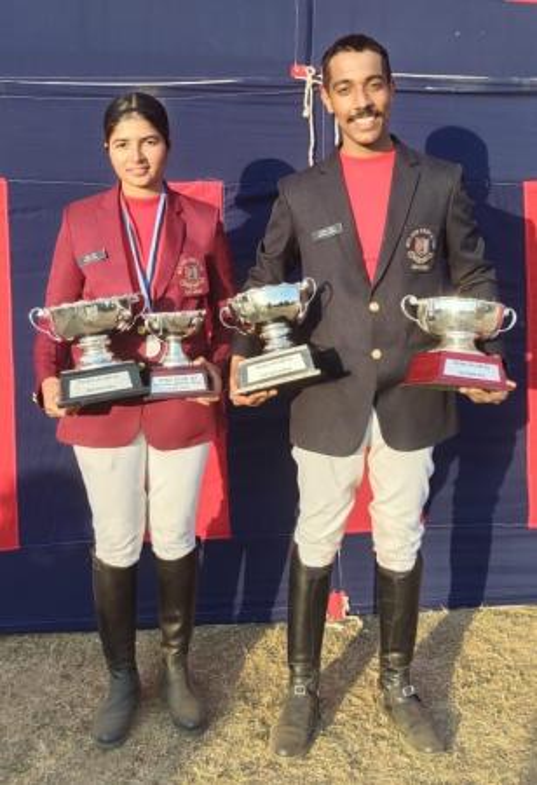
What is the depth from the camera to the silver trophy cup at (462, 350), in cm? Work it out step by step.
Opposite edges: (402, 312), (515, 312)
Real span across the line of sight ≈ 27.4 cm
Apparent span = 515 - 402 = 113 px
Focal length ≈ 880 px
Depth = focal length × real span / apparent span = 880 × 27.4 / 113 = 213.4 cm
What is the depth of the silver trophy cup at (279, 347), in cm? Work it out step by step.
Opposite edges: (265, 285), (282, 386)
Real span across the line of sight ≈ 25.2 cm
Apparent span = √((282 - 265)² + (386 - 285)²) = 102 px
Depth = focal length × real span / apparent span = 880 × 25.2 / 102 = 217.4 cm
